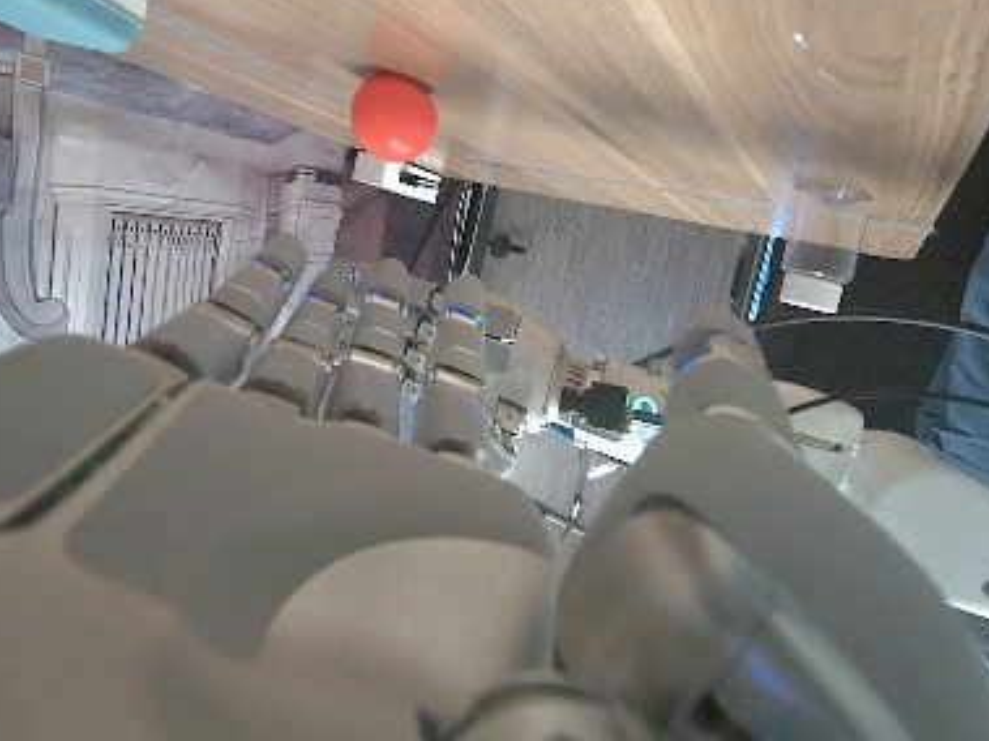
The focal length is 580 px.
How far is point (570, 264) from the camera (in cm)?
161.8
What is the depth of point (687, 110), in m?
0.31
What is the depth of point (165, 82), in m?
0.66
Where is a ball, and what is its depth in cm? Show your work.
Location: (395, 113)
Edges: (350, 117), (437, 117)
Span in pixels = 437 - 350 = 87 px
True span ≈ 5.8 cm
Distance = focal length * true span / span in pixels = 580 * 5.8 / 87 = 38.7 cm
